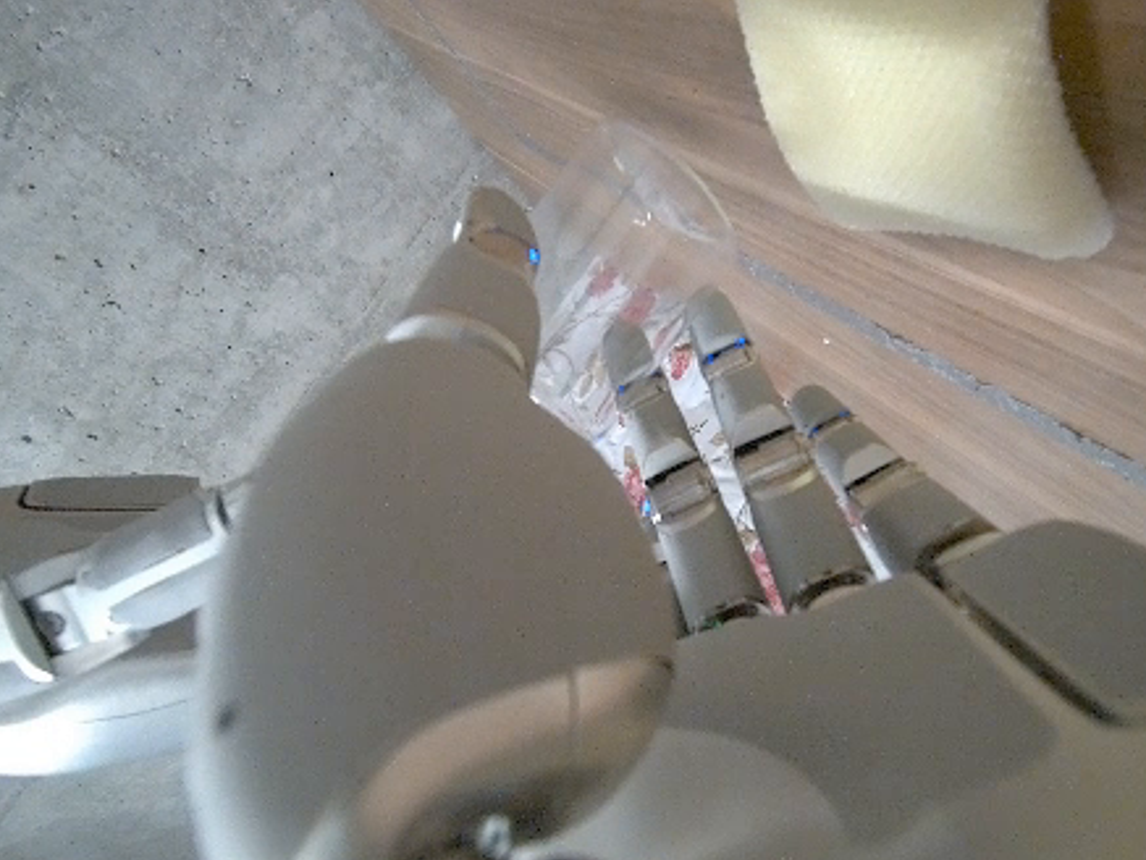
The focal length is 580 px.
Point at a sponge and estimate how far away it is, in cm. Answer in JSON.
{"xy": [908, 74], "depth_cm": 12.2}
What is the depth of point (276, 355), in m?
0.764
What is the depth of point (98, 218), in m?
0.598
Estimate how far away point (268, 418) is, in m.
0.802
